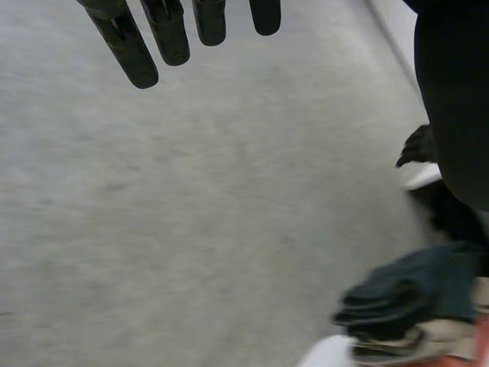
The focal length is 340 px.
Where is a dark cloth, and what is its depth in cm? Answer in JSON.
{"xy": [425, 285], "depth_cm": 50.8}
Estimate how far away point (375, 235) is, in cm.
132.1
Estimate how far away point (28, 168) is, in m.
0.607
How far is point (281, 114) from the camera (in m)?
1.215
